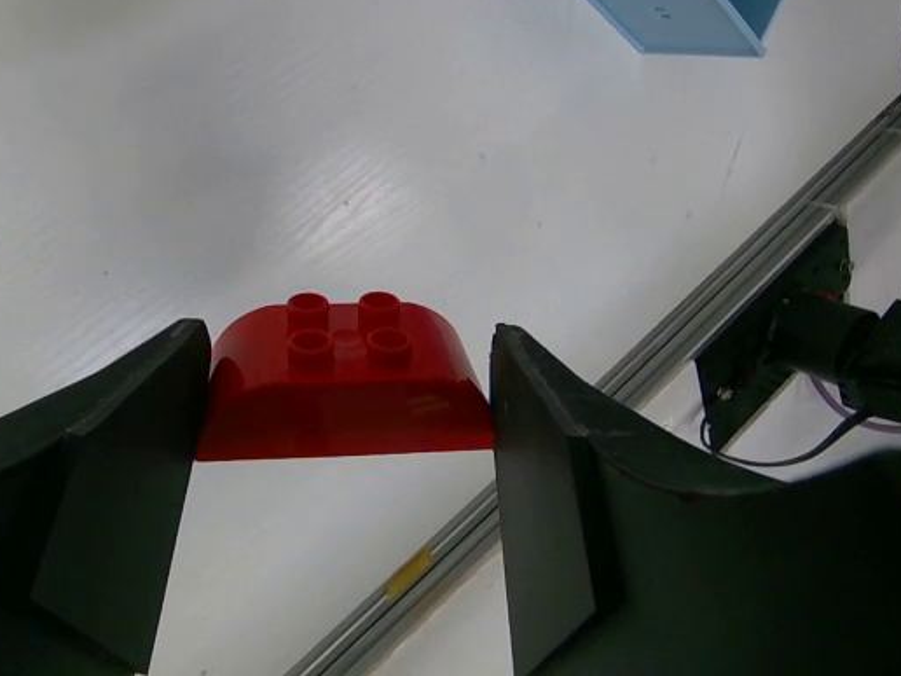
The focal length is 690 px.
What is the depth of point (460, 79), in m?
0.343
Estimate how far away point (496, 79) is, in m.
0.354
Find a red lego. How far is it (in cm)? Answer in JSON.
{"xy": [316, 378], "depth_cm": 13.2}
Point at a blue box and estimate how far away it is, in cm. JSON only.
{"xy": [711, 7], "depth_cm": 32.3}
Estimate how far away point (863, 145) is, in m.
0.568
